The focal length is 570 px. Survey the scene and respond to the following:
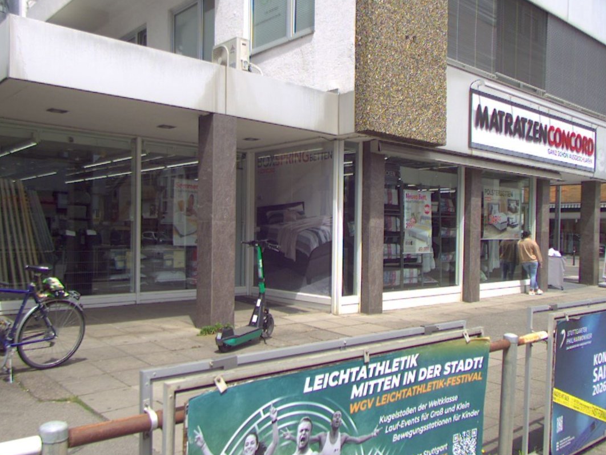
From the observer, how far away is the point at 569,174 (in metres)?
16.0

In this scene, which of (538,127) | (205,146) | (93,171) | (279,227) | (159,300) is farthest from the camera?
(93,171)

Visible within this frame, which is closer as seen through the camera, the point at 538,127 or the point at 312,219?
the point at 312,219

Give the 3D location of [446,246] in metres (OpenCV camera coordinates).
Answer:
(3.22, 0.42, 13.00)

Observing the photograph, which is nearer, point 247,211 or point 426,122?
point 426,122

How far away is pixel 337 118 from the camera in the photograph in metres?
9.18

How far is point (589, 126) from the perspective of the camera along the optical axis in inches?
591

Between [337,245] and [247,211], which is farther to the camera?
[247,211]

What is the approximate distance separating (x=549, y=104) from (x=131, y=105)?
9.93m

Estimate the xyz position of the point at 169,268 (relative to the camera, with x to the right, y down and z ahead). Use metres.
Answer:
(-2.48, 0.73, 10.41)

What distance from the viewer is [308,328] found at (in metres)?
8.05

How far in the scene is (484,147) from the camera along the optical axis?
11.6m

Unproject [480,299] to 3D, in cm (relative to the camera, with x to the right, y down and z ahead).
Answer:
(371, 145, 1212)

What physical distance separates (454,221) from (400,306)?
3.04 metres

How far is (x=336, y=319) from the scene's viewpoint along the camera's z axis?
8870 millimetres

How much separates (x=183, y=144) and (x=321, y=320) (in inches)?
160

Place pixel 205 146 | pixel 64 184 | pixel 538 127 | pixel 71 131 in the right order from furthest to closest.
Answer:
pixel 64 184
pixel 538 127
pixel 71 131
pixel 205 146

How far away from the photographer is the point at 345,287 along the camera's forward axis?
32.7 ft

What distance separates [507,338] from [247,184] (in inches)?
221

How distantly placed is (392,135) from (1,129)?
6.27m

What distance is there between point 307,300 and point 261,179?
2.57m

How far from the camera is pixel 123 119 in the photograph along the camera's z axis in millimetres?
8256

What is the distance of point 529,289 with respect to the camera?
1398cm
